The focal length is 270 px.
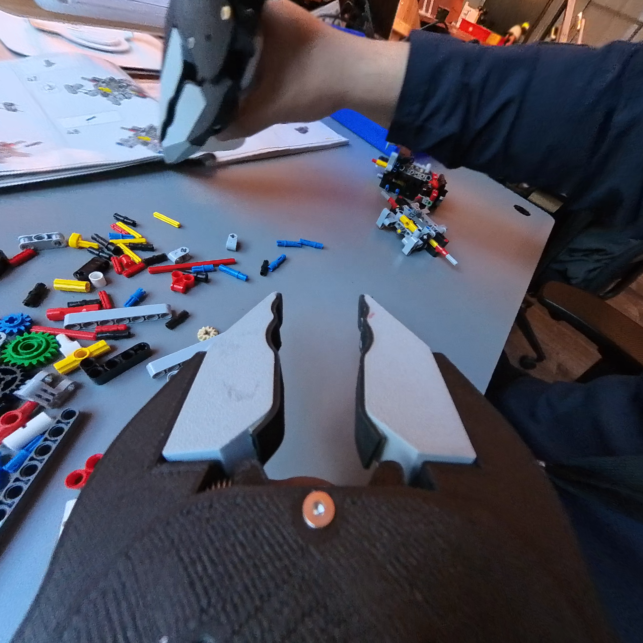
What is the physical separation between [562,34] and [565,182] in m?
3.388

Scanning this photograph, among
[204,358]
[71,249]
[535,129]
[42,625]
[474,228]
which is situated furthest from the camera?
[474,228]

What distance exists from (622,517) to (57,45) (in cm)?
75.5

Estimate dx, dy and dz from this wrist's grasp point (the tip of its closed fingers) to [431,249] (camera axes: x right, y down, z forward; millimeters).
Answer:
(133, -71, 174)

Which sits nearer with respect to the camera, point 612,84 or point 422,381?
point 422,381

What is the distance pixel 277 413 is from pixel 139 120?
36.9 centimetres

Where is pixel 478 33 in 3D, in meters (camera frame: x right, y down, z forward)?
(2.020, -3.694, 3.466)

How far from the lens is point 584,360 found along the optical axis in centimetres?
146.4

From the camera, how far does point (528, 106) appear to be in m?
0.215

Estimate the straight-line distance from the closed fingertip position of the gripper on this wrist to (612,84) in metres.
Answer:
0.269

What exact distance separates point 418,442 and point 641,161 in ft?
1.031

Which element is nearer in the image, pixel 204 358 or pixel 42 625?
pixel 42 625

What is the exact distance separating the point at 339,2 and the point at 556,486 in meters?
4.168

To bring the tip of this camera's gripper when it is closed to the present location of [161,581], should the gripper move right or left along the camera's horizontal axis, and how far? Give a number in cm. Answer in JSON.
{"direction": "left", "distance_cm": 2.4}

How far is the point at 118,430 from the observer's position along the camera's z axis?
5.49 inches

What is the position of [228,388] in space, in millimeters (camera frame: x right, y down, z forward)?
(-27, 20, 79)

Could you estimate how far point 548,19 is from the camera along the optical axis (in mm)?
3913

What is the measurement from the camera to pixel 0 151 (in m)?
0.219

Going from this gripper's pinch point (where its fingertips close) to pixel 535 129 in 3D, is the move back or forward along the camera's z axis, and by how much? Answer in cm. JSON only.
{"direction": "forward", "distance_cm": 7.0}

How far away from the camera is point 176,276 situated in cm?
20.0

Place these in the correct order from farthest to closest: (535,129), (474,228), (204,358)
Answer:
(474,228)
(535,129)
(204,358)

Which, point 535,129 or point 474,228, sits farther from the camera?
point 474,228

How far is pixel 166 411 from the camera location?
0.072 metres

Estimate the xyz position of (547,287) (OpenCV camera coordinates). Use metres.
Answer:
(0.363, -0.054, 0.434)

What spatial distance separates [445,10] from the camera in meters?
2.767

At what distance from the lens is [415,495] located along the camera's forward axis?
5.2 centimetres

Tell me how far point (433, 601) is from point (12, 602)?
15.6 centimetres
